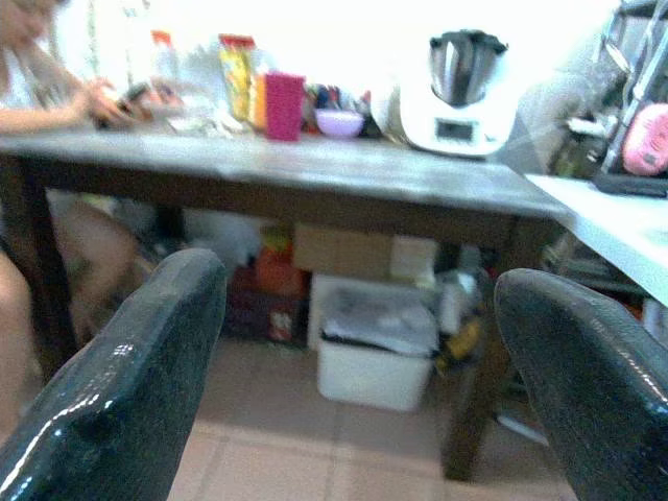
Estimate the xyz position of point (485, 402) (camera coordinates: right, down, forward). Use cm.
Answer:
(31.9, 33.1, 91.8)

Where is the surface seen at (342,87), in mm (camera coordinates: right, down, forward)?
(13, -507, 1322)

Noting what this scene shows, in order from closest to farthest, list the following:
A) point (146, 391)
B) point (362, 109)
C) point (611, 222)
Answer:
point (146, 391) < point (611, 222) < point (362, 109)

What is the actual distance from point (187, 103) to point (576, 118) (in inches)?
43.37

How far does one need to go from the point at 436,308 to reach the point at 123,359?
4.143ft

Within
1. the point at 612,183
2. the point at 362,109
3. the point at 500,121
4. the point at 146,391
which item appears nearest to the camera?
the point at 146,391

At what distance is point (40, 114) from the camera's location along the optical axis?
34.15 inches

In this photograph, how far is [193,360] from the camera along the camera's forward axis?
7.9 centimetres

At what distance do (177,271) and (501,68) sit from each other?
1.22 metres

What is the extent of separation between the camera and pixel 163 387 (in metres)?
0.07

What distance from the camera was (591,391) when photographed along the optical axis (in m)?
0.07

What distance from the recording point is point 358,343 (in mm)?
1122

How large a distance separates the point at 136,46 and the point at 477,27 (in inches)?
41.00

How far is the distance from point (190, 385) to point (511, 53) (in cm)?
125.1

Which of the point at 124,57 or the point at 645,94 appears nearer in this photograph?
the point at 645,94

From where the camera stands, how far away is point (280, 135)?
1.03 metres

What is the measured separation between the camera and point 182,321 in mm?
73

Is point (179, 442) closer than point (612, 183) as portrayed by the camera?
Yes

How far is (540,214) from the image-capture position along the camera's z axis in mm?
727

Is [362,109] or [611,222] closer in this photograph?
[611,222]

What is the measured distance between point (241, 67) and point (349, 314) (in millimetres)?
800

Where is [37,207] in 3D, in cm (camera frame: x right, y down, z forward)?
(-64.5, -9.1, 90.2)

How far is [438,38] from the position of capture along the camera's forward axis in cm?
108.7
